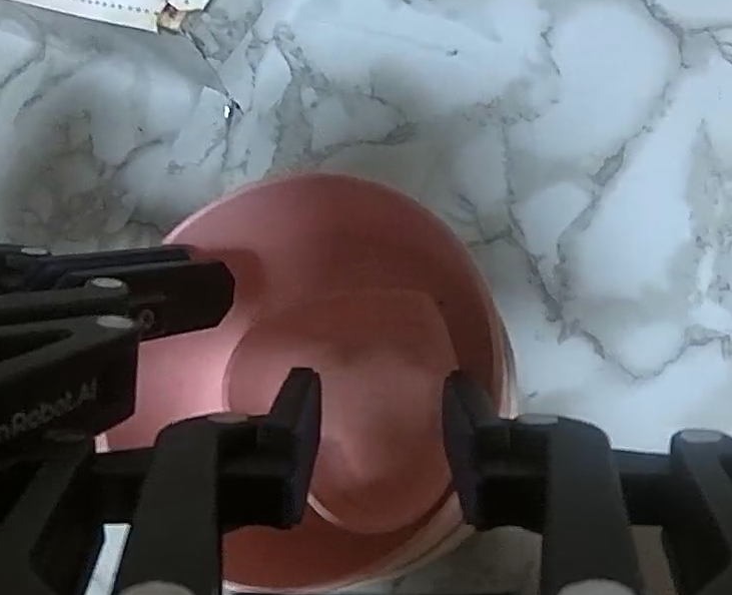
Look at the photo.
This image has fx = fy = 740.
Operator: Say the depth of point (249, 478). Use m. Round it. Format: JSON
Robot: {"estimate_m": 0.10}
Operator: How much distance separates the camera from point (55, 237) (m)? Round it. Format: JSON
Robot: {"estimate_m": 0.35}
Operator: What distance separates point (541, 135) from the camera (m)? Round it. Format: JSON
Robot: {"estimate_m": 0.28}
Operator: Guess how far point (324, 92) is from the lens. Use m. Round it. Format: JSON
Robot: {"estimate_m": 0.32}
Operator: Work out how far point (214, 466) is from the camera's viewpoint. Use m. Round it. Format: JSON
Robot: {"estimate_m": 0.09}
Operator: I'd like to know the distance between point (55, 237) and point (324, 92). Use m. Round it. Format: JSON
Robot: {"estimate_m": 0.15}
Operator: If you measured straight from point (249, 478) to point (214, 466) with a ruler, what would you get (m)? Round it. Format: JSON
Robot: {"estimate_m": 0.01}
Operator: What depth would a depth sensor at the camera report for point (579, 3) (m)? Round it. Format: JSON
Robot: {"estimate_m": 0.30}
